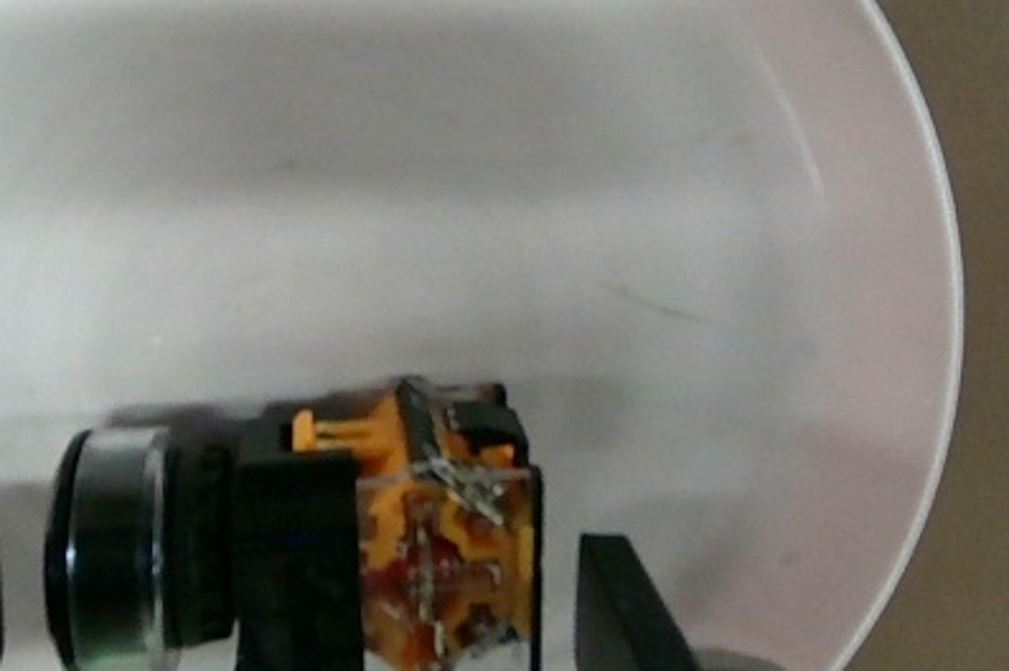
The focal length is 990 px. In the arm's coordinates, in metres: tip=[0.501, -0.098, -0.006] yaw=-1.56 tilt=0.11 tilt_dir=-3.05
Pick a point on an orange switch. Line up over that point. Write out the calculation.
Orange switch: at (296, 565)
Spot straight below the gripper: (297, 557)
Gap right in the picture ~ 0.002 m
Gap up in the picture ~ 0.018 m
Picture right, in the arm's axes = (cos(yaw), sin(yaw)) = (cos(-1.56), sin(-1.56)) = (0.011, -1.000)
Picture up, in the arm's axes = (-sin(yaw), cos(yaw)) = (1.000, 0.011)
Move = gap right * picture right + gap up * picture up = 0.002 * (0.011, -1.000) + 0.018 * (1.000, 0.011) = (0.018, -0.002) m
New position = tip + move = (0.501, -0.098) + (0.018, -0.002) = (0.519, -0.100) m
Length of the move = sqrt(0.018**2 + (-0.002)**2) = 0.018 m
Lined up before moving (within 0.02 m)? 0.018 < 0.02, so yes
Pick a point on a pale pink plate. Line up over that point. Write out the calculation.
Pale pink plate: at (280, 47)
Spot straight below the gripper: (297, 557)
Gap right in the picture ~ 0.000 m
Gap up in the picture ~ 0.084 m
Picture right, in the arm's axes = (cos(yaw), sin(yaw)) = (cos(-1.56), sin(-1.56)) = (0.011, -1.000)
Picture up, in the arm's axes = (-sin(yaw), cos(yaw)) = (1.000, 0.011)
Move = gap right * picture right + gap up * picture up = 0.000 * (0.011, -1.000) + 0.084 * (1.000, 0.011) = (0.084, 0.001) m
New position = tip + move = (0.501, -0.098) + (0.084, 0.001) = (0.585, -0.097) m
Length of the move = sqrt(0.084**2 + 0.001**2) = 0.084 m
Lined up before moving (within 0.02 m)? 0.084 >= 0.02, so no
